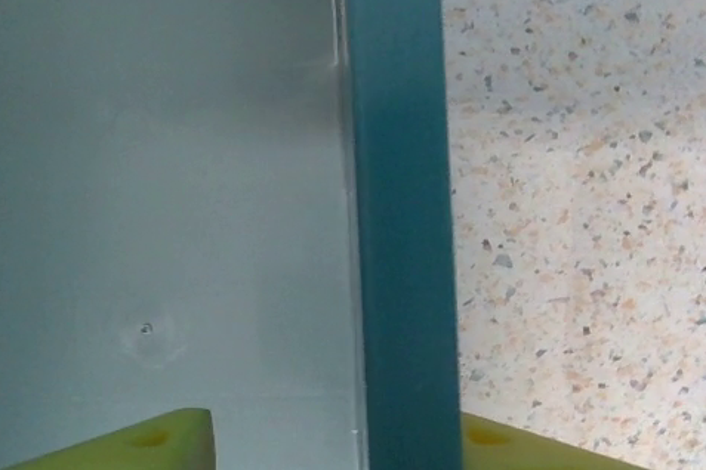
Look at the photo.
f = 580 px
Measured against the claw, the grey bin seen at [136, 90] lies left.
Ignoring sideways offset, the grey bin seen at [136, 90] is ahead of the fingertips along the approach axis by 111 mm.
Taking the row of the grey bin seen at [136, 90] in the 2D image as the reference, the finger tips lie below it.
